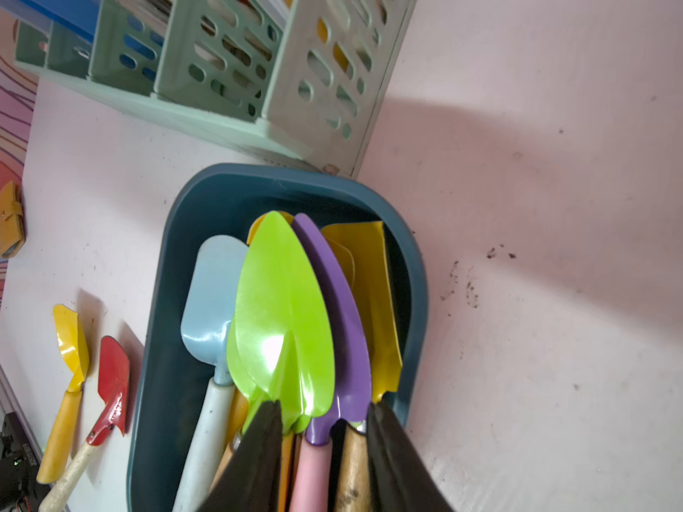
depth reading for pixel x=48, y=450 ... 33.3 cm
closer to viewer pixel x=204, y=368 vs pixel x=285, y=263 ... pixel x=285, y=263
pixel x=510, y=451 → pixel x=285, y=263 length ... 14.6 cm
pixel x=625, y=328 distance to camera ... 13.4 cm
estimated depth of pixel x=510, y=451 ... 15.1 cm
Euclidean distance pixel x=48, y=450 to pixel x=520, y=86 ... 57.1 cm
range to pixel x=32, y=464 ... 40.0 cm
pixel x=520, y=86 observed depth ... 15.4 cm
